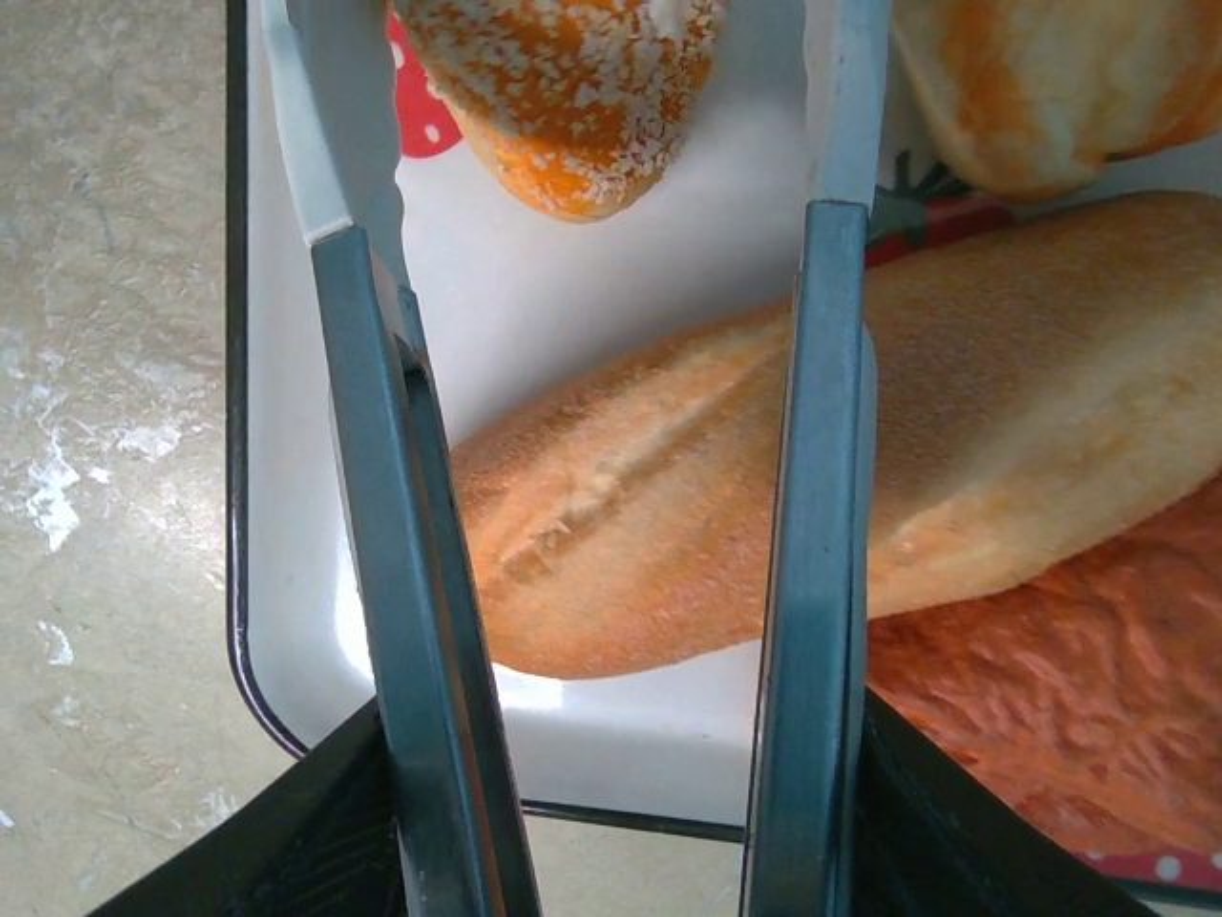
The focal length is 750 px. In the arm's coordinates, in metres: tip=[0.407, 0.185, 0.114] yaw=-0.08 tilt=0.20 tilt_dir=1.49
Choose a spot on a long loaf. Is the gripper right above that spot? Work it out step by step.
Long loaf: pixel (631, 495)
Spot straight below the gripper: (623, 552)
Error right in the image ≈ 0.002 m
Error up in the image ≈ 0.010 m
Image right, in the arm's axes = (cos(yaw), sin(yaw)) = (cos(-0.08), sin(-0.08)) = (0.997, -0.080)
Image up, in the arm's axes = (-sin(yaw), cos(yaw)) = (0.080, 0.997)
Move = error right × image right + error up × image up = 0.002 × (0.997, -0.080) + 0.010 × (0.080, 0.997) = (0.003, 0.010) m
Target = tip + move = (0.407, 0.185) + (0.003, 0.010) = (0.410, 0.195) m
Length of the move = √(0.003² + 0.010²) = 0.010 m
Lined up (within 0.02 m)? 0.010 < 0.02, so yes
